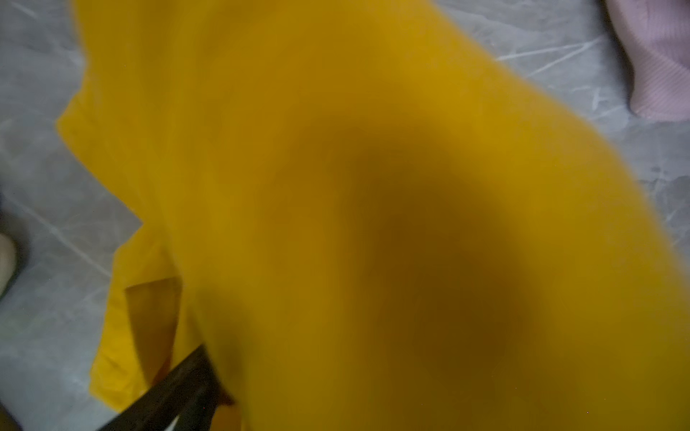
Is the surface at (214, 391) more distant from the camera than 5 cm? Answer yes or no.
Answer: Yes
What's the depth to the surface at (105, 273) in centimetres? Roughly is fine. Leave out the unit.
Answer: 15
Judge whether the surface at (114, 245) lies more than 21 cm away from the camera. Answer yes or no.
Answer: No
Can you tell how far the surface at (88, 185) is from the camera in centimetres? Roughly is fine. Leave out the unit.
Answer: 15
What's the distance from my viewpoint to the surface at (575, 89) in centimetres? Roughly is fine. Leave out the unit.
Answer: 13
